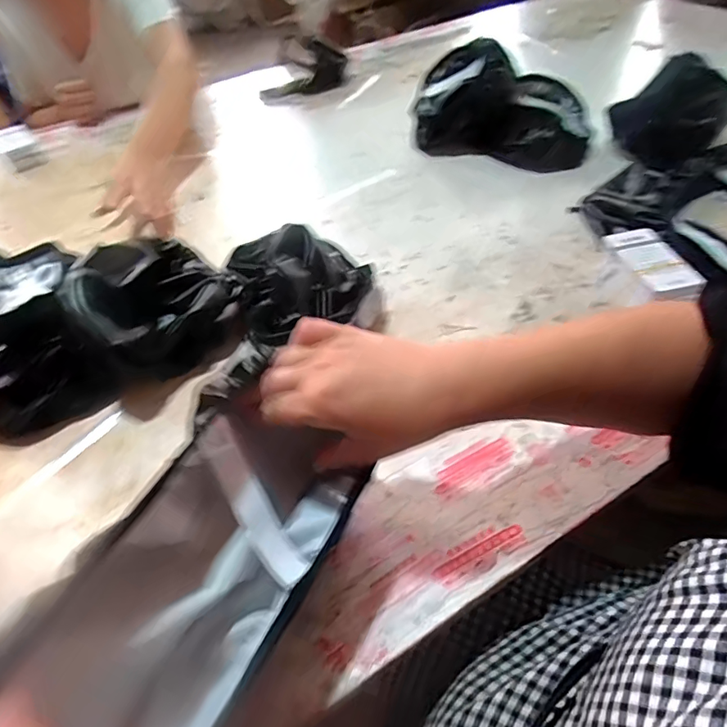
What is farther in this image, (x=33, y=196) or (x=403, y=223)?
(x=33, y=196)

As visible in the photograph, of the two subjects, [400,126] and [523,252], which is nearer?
[523,252]

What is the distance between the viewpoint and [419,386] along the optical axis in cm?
30.2

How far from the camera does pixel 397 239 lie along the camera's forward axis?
676 millimetres

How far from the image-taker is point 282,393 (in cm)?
32.9

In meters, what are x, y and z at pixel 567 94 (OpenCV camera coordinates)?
(0.348, -0.459, 0.838)

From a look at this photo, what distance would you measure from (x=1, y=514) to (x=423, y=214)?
614 millimetres

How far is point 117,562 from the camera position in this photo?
0.897 feet

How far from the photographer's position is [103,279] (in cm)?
48.0

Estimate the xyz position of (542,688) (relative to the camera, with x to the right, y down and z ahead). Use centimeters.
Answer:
(12.2, 22.2, 33.4)

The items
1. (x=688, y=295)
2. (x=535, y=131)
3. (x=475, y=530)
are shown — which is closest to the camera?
(x=475, y=530)

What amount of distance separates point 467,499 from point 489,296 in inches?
10.79

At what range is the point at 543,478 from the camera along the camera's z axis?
0.431 meters

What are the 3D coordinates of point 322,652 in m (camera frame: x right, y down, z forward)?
(-0.029, 0.205, 0.348)

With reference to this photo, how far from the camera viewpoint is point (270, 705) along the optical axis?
32.1cm

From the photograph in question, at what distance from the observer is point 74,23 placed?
0.984m

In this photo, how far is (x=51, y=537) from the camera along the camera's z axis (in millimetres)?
428

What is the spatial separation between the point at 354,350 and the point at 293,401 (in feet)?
0.169

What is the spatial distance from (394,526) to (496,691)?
134 millimetres

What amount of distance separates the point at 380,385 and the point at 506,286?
371mm

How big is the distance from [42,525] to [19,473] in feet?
0.204

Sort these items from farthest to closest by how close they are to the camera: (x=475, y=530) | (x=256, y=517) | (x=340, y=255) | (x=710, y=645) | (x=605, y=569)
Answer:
(x=340, y=255) > (x=605, y=569) > (x=475, y=530) > (x=256, y=517) > (x=710, y=645)

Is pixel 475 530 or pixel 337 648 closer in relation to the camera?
pixel 337 648
